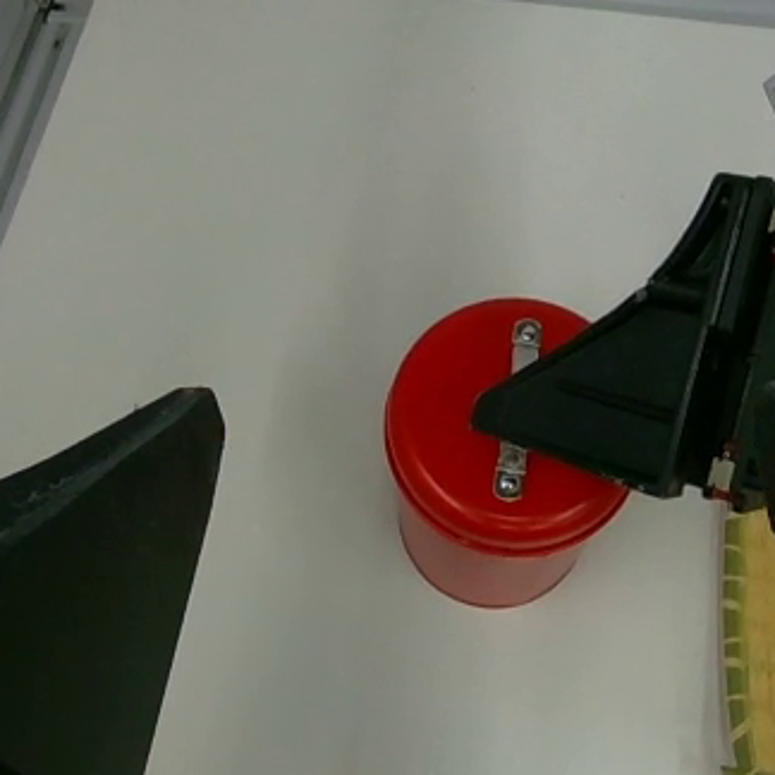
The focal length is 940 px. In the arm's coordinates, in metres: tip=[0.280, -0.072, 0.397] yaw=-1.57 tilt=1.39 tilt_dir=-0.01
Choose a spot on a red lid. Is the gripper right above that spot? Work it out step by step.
Red lid: at (443, 460)
Spot straight below the gripper: (439, 694)
Offset right in the image ≈ -0.003 m
Offset up in the image ≈ 0.068 m
Image right, in the arm's axes = (cos(yaw), sin(yaw)) = (cos(-1.57), sin(-1.57)) = (0.001, -1.000)
Image up, in the arm's axes = (-sin(yaw), cos(yaw)) = (1.000, 0.001)
Move = offset right × image right + offset up × image up = -0.003 × (0.001, -1.000) + 0.068 × (1.000, 0.001) = (0.068, 0.003) m
New position = tip + move = (0.280, -0.072) + (0.068, 0.003) = (0.348, -0.069) m
Distance to move = √(0.068² + 0.003²) = 0.068 m
Lined up (within 0.02 m)? 0.068 ≥ 0.02, so no
